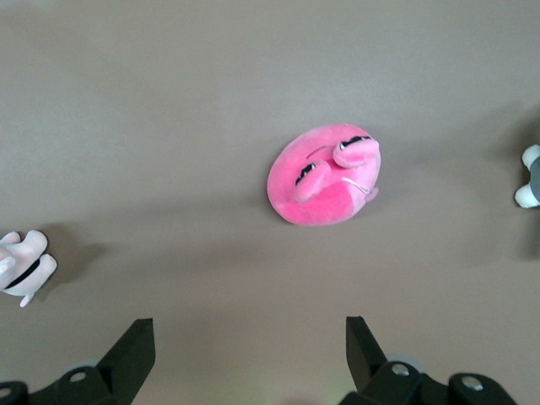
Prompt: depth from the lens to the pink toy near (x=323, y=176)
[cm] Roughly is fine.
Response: Somewhere near 43 cm.

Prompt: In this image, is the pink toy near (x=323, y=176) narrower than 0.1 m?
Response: No.

